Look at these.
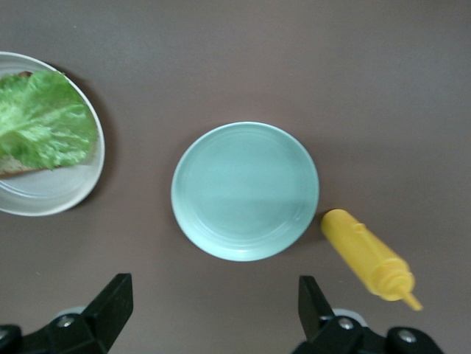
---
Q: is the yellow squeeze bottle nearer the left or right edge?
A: Right.
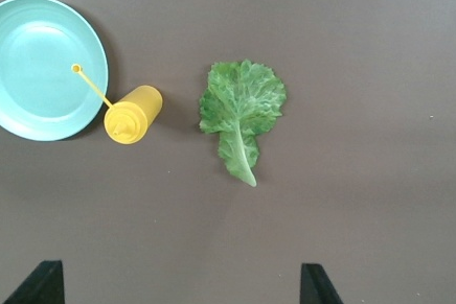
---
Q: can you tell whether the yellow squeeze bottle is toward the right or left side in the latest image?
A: Left.
